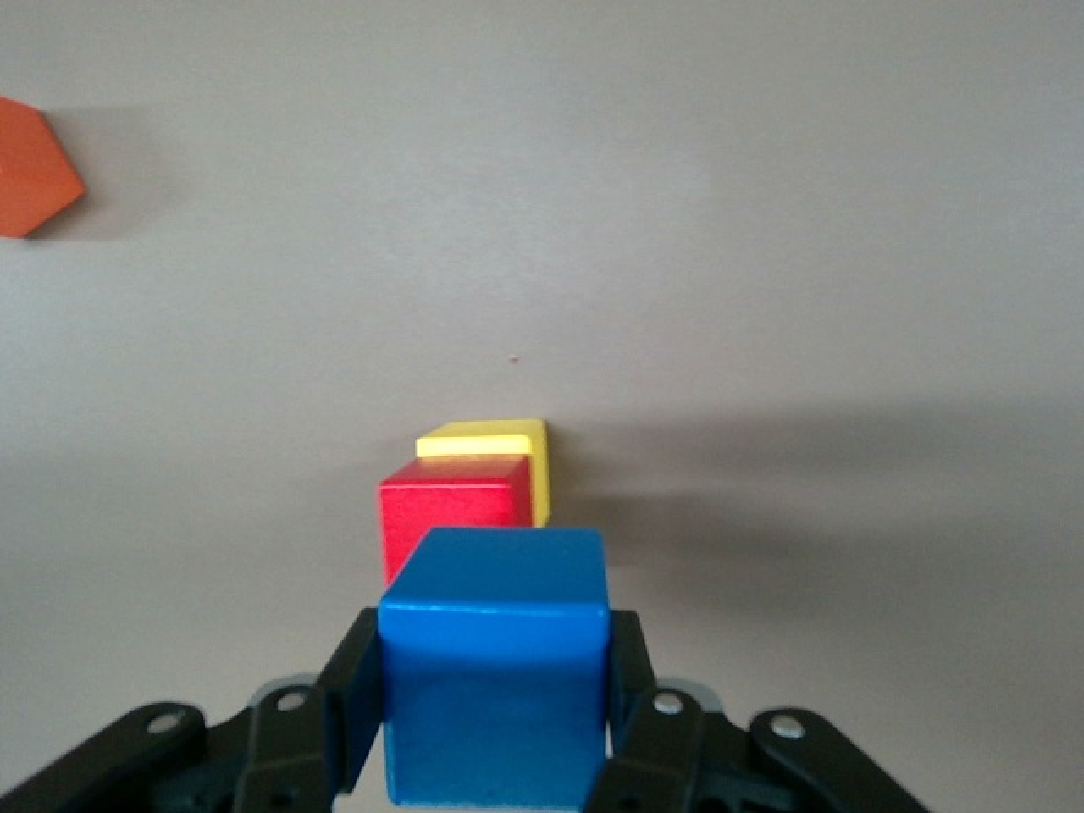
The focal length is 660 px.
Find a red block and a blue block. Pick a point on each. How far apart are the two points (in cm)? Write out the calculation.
Red block: at (437, 492), depth ~ 22.9 cm
Blue block: at (495, 613), depth ~ 13.8 cm
Gap across the image ~ 3.1 cm
Depth gap = 22.9 - 13.8 = 9.1 cm
Total distance = sqrt(gap across the image**2 + depth gap**2) = sqrt(3.1**2 + 9.1**2) = 9.6 cm
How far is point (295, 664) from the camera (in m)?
0.36
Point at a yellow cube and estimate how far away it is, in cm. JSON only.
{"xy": [458, 439], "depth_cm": 28.1}
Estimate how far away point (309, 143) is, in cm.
31.6
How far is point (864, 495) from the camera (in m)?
0.31
